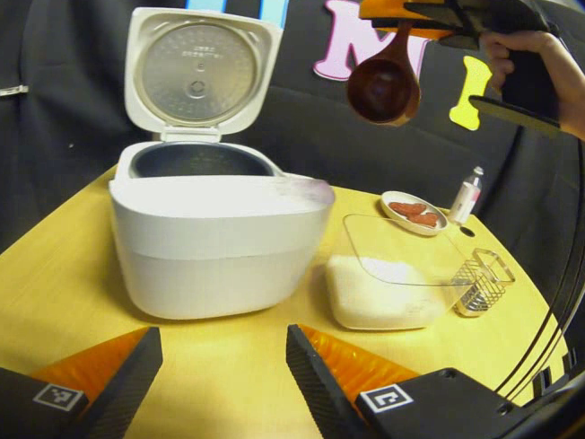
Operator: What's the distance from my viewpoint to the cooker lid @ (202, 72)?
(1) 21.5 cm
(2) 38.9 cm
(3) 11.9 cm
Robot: 2
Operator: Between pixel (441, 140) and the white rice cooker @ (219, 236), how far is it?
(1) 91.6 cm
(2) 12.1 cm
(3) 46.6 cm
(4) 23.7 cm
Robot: 1
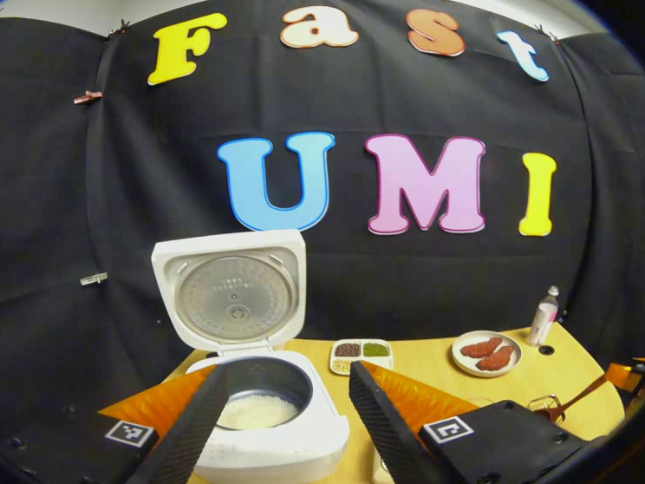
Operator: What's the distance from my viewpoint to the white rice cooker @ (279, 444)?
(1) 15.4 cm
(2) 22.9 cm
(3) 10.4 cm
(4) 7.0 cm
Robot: 2
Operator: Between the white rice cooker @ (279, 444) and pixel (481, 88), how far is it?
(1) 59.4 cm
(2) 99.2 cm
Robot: 2
